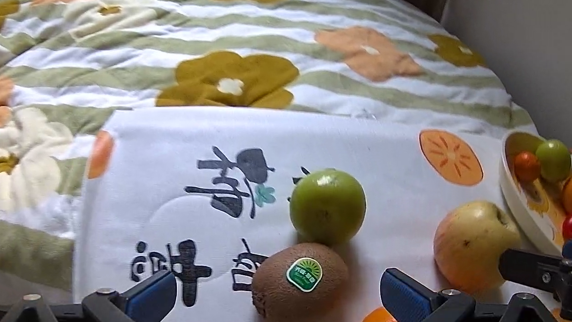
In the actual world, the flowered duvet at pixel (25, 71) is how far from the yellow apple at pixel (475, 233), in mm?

865 mm

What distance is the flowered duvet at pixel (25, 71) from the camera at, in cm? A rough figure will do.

58 cm

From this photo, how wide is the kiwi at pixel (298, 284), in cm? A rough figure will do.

6 cm

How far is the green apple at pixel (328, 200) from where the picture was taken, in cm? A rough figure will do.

21 cm

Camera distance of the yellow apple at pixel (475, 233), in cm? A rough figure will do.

21 cm

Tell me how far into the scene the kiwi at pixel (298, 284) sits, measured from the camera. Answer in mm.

181 mm

